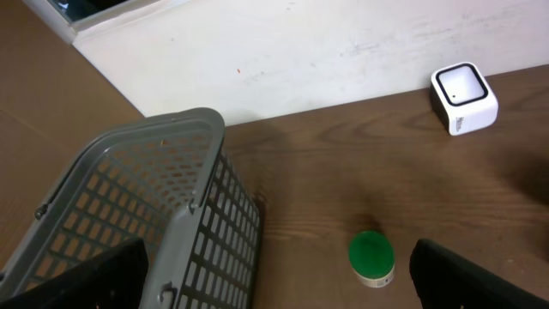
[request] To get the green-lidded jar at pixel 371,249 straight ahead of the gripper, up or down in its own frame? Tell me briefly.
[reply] Move down.
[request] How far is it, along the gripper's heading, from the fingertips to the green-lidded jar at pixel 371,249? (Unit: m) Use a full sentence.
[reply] Ignoring sideways offset, the green-lidded jar at pixel 371,249 is ahead of the fingertips along the gripper's pointing direction by 0.240 m.
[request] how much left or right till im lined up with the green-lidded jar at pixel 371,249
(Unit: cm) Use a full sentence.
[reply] Compared with the fingertips, the green-lidded jar at pixel 371,249 sits off to the side by 14.0 cm to the right.
